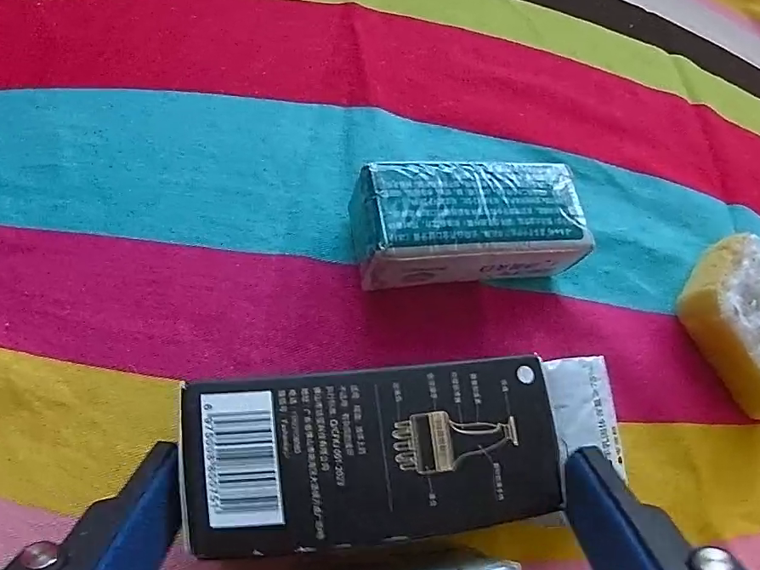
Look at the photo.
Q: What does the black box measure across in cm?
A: 3.7 cm
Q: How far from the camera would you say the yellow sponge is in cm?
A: 15.0 cm
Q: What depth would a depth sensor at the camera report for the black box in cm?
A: 10.7 cm
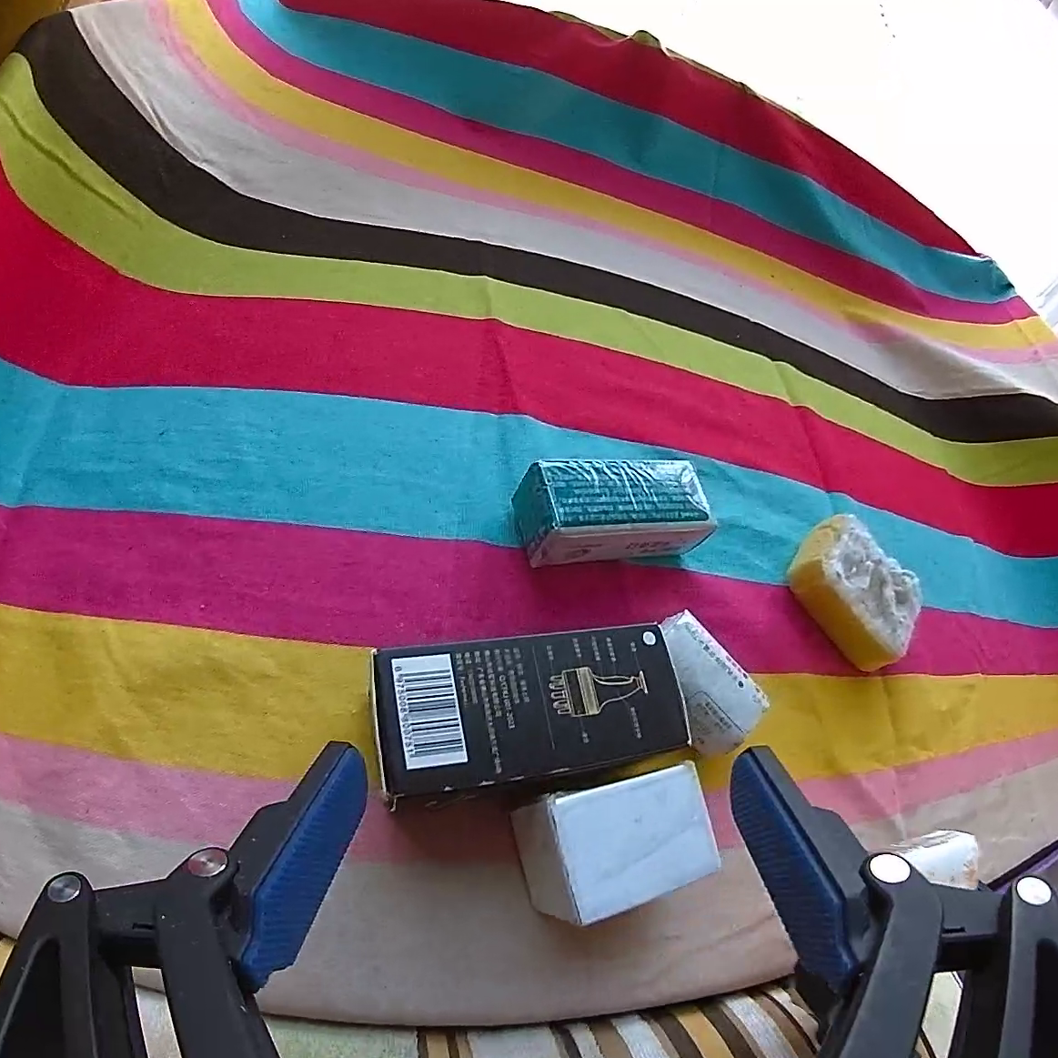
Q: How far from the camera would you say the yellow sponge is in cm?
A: 21.1 cm
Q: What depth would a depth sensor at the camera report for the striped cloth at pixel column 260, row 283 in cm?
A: 22.2 cm
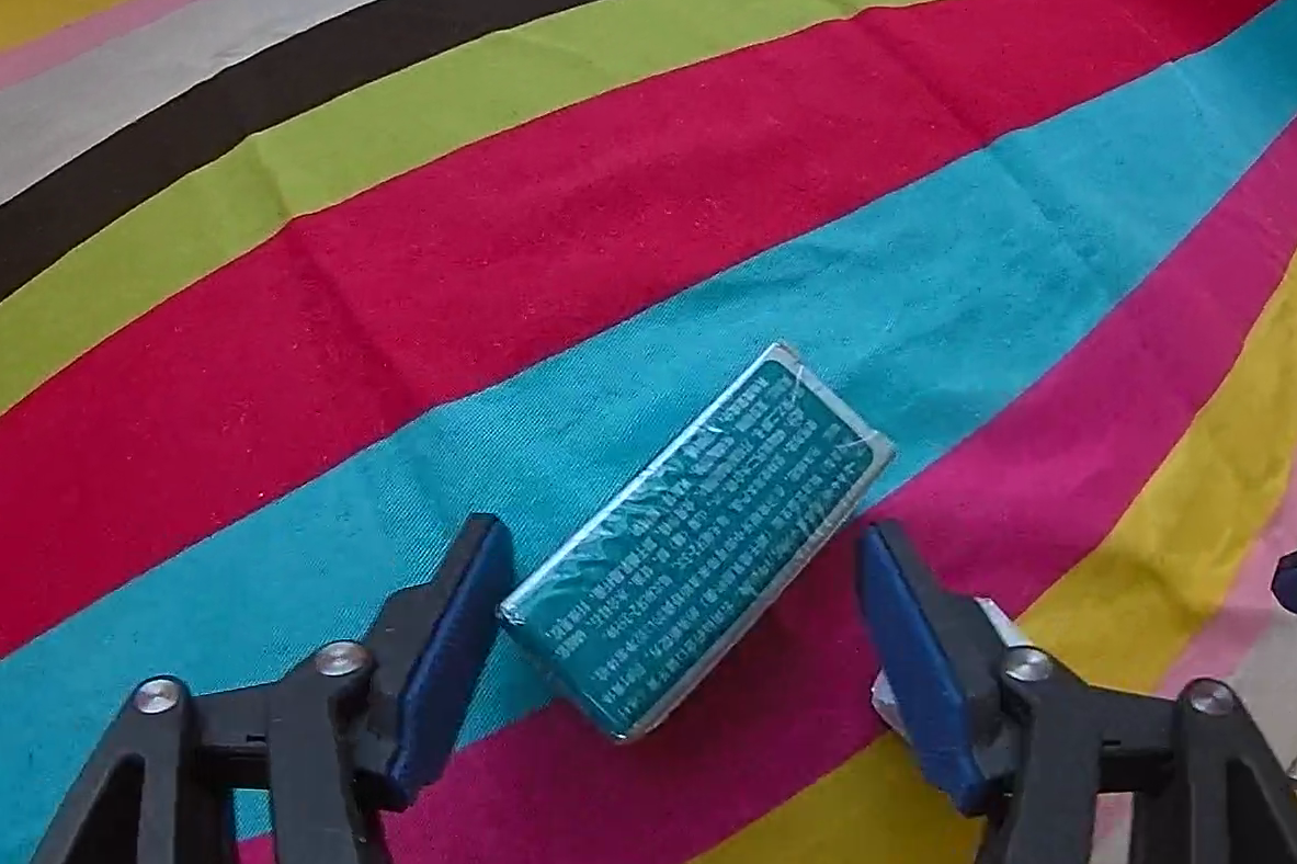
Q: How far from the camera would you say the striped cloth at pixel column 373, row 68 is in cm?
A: 17.8 cm
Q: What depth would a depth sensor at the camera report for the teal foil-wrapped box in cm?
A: 10.0 cm
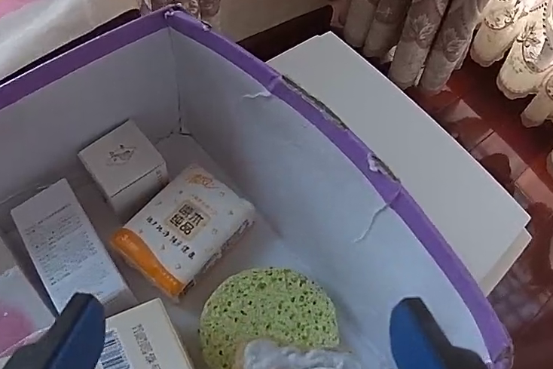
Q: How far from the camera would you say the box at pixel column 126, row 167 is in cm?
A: 26.7 cm
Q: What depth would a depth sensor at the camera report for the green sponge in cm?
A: 25.5 cm
